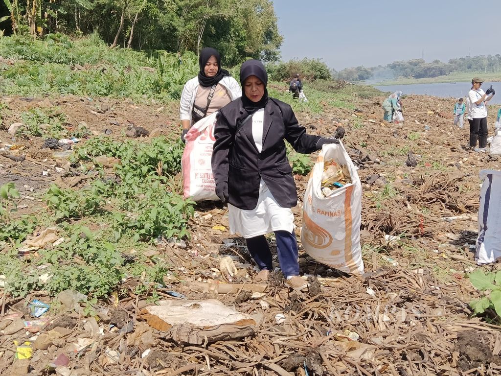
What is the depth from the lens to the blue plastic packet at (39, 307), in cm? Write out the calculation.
Opposite edges: (29, 306), (49, 306)
Real span across the view ≈ 13.3 cm
Span in pixels = 49 − 29 = 20 px
Focal length ≈ 430 px
Depth = focal length × real span / span in pixels = 430 × 13.3 / 20 = 285.9 cm
